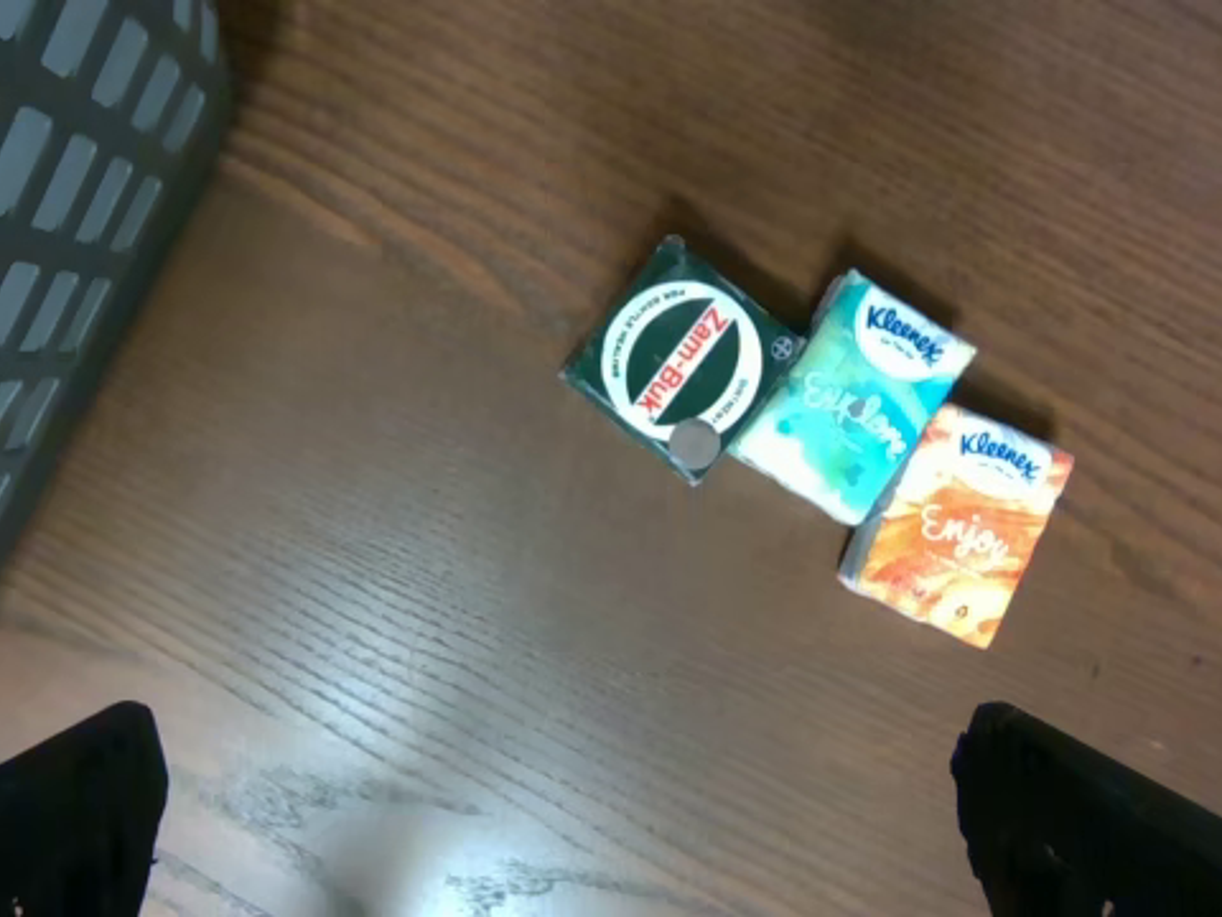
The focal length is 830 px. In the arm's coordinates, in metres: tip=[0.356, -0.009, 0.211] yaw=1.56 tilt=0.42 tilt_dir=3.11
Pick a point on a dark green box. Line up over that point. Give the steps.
Dark green box: pixel (683, 360)
Going straight down, the gripper lands at: (542, 530)
Gap right in the picture ≈ 0.048 m
Gap up in the picture ≈ 0.063 m
Picture right, in the arm's axes = (cos(yaw), sin(yaw)) = (cos(1.56), sin(1.56)) = (0.011, 1.000)
Picture up, in the arm's axes = (-sin(yaw), cos(yaw)) = (-1.000, 0.011)
Move = gap right · picture right + gap up · picture up = 0.048 · (0.011, 1.000) + 0.063 · (-1.000, 0.011) = (-0.062, 0.049) m
Target = tip + move = (0.356, -0.009) + (-0.062, 0.049) = (0.294, 0.040) m
Length of the move = √((-0.062)² + 0.049²) = 0.079 m
Lined up before the move (within 0.02 m)? 0.079 ≥ 0.02, so no
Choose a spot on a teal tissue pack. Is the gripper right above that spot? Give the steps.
Teal tissue pack: pixel (831, 436)
Going straight down, the gripper lands at: (542, 530)
Gap right in the picture ≈ 0.098 m
Gap up in the picture ≈ 0.036 m
Picture right, in the arm's axes = (cos(yaw), sin(yaw)) = (cos(1.56), sin(1.56)) = (0.011, 1.000)
Picture up, in the arm's axes = (-sin(yaw), cos(yaw)) = (-1.000, 0.011)
Move = gap right · picture right + gap up · picture up = 0.098 · (0.011, 1.000) + 0.036 · (-1.000, 0.011) = (-0.035, 0.098) m
Target = tip + move = (0.356, -0.009) + (-0.035, 0.098) = (0.321, 0.089) m
Length of the move = √((-0.035)² + 0.098²) = 0.104 m
Lined up (within 0.02 m)? 0.104 ≥ 0.02, so no
